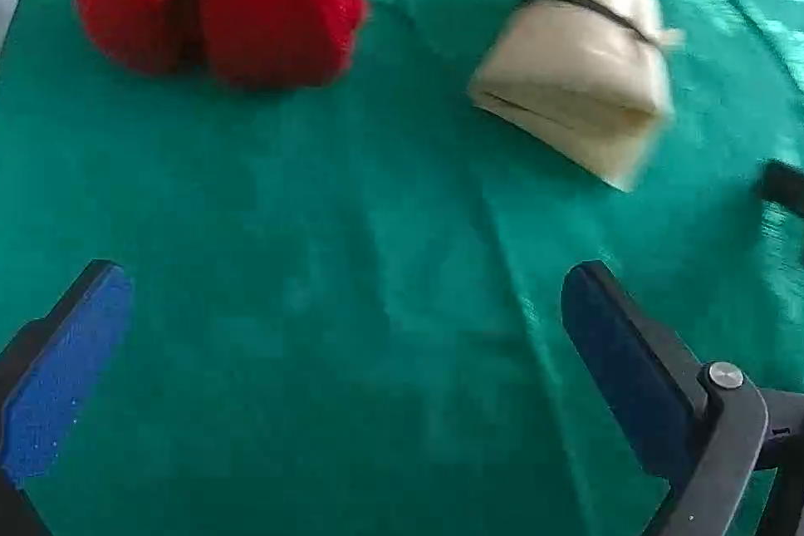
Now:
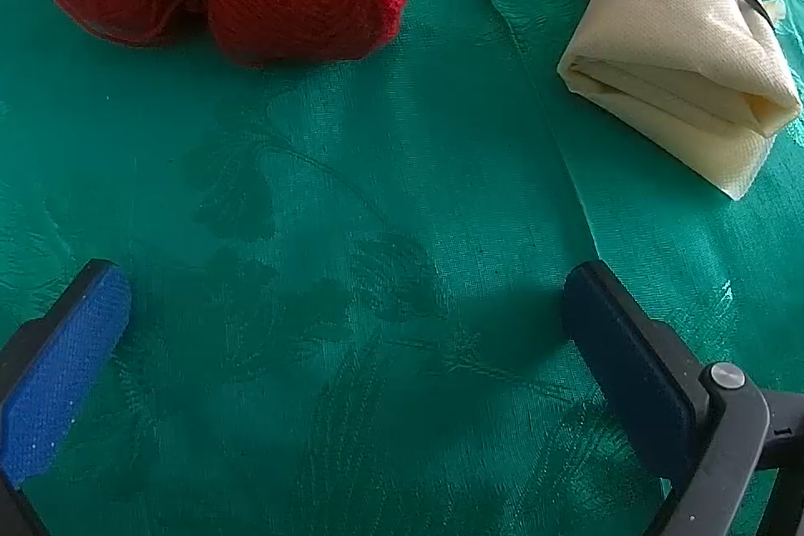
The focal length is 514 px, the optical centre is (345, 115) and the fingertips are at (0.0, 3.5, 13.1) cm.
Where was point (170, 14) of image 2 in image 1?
[178, 52]
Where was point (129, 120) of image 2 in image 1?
[145, 137]
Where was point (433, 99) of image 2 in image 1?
[376, 116]
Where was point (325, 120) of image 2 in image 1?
[296, 136]
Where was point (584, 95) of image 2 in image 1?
[491, 110]
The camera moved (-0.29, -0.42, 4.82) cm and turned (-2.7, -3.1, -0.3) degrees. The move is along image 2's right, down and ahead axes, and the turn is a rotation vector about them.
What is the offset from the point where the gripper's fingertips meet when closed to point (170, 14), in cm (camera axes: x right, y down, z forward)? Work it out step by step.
In image 1: (178, 52)
Lens distortion: small
Corrected for the turn = (178, 52) rotated by (2.7, 3.1, 0.3) degrees = (208, 28)
Shift in x = 208 - 170 = 38 px
Pixels from centre = 208 - 345 = -137 px
Depth = (focal length · move right - pixels from centre · move ahead) / shift = (514 · (-0.29) - (-137) · 4.82) / 38 = (-149.06 - (-660.34)) / 38 = 511.28 / 38 = 13.5 cm
Right of the camera ≈ -4.8 cm
Down from the camera ≈ -2.8 cm
From the fingertips = (right, down, depth) - fingertips = (-4.8, -2.8, 13.5) - (0.0, 3.5, 13.1) = (-4.8, -6.3, 0.4) cm
Is that point where the fingertips would close? no
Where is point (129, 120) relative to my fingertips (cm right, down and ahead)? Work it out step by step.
In image 1: (145, 137)
Lens distortion: small
Corrected for the turn = (145, 137) rotated by (2.7, 3.1, 0.3) degrees = (177, 112)
Shift in x = 177 - 129 = 48 px
Pixels from centre = 177 - 345 = -168 px
Depth = (focal length · move right - pixels from centre · move ahead) / shift = (514 · (-0.29) - (-168) · 4.82) / 48 = (-149.06 - (-809.76)) / 48 = 660.7 / 48 = 13.8 cm
Right of the camera ≈ -6.2 cm
Down from the camera ≈ 0.2 cm
From the fingertips = (right, down, depth) - fingertips = (-6.2, 0.2, 13.8) - (0.0, 3.5, 13.1) = (-6.2, -3.3, 0.7) cm
Is that point where the fingertips would close? no
